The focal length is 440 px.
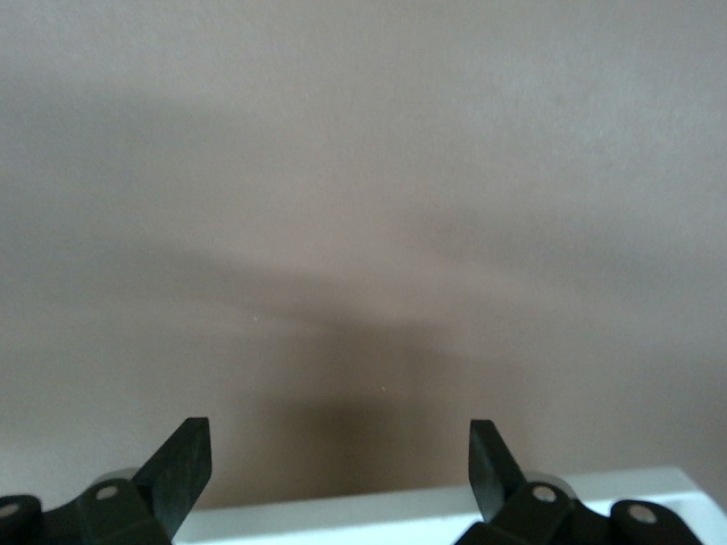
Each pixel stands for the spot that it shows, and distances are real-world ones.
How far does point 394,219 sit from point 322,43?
10.1 cm

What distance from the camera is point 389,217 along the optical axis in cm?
25.7

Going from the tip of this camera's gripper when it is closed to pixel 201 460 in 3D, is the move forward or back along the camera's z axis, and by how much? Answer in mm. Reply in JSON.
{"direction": "back", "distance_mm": 21}

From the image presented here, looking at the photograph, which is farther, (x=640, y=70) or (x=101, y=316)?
(x=101, y=316)

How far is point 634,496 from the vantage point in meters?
0.231

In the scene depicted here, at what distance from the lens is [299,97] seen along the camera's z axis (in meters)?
0.235

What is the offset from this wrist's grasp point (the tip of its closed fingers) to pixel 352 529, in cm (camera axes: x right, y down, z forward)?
(0.3, 6.5, 5.6)

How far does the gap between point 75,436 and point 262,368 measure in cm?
14.8

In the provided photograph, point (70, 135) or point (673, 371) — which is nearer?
point (70, 135)

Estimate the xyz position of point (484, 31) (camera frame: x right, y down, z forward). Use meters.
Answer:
(0.060, -0.127, 0.224)

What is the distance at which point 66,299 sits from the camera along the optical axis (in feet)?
0.895

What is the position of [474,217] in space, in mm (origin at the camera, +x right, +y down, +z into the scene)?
(63, -35, 258)

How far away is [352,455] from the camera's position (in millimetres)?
317

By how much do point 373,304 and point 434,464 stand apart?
0.136 metres

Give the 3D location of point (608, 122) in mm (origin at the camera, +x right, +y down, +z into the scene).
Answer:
(132, -85, 239)

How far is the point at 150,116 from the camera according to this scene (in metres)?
0.238

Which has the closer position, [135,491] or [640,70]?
[135,491]

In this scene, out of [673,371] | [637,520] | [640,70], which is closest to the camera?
[637,520]

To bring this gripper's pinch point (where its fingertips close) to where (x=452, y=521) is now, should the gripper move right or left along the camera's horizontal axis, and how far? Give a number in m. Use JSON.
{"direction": "right", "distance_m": 0.055}

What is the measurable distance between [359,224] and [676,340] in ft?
0.728

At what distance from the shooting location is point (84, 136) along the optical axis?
0.790ft

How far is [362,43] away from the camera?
0.226 metres

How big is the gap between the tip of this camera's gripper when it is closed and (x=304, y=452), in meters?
0.167

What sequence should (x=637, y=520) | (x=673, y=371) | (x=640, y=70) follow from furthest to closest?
(x=673, y=371) > (x=640, y=70) > (x=637, y=520)

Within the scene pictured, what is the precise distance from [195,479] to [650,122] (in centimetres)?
27.7

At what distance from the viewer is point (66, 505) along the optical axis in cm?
10.7

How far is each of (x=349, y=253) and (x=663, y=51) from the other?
19.9 cm
